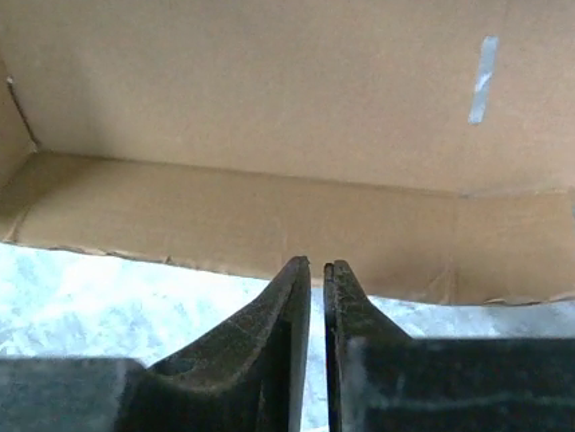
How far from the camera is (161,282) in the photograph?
263 mm

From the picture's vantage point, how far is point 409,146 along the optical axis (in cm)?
18.3

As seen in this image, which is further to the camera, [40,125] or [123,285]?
[123,285]

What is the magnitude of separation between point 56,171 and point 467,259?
16.1 centimetres

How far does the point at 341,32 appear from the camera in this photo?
0.541ft

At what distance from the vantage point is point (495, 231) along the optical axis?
176 millimetres

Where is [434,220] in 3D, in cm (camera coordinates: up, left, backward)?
(-0.2, -5.3, -18.4)

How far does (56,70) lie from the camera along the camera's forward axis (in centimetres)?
20.0

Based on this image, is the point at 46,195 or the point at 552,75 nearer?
the point at 552,75

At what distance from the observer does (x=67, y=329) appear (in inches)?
11.02

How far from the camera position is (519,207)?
7.07 inches

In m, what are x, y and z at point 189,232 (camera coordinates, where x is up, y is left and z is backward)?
(-0.006, 0.034, -0.192)

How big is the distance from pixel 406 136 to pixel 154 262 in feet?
0.32

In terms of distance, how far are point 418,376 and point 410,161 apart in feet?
0.53

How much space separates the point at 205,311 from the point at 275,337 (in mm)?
169

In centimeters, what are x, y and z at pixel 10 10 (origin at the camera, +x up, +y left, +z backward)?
(7.1, 9.5, -18.8)

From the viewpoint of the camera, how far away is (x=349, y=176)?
19.7cm

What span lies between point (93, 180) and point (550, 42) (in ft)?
0.56

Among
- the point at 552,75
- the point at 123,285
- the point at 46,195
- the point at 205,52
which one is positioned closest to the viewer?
the point at 552,75

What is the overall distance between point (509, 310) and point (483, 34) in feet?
0.36

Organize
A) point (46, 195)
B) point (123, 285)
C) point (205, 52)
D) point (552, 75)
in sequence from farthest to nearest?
point (123, 285)
point (46, 195)
point (205, 52)
point (552, 75)

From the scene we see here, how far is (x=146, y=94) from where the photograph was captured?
0.20m

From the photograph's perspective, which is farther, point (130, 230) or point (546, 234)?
point (130, 230)
